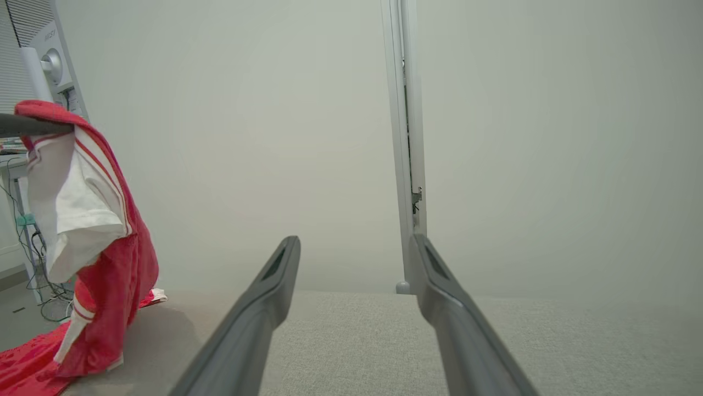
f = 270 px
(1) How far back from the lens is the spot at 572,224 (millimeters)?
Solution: Around 602 millimeters.
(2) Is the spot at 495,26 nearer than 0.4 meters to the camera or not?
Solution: No.
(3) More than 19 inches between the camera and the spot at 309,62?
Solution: Yes.
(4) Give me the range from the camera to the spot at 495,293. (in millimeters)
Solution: Around 686 millimeters.
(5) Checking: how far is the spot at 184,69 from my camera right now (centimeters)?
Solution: Around 73.8 centimeters.
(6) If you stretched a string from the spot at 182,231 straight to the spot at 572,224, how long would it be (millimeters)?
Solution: Around 1089 millimeters.
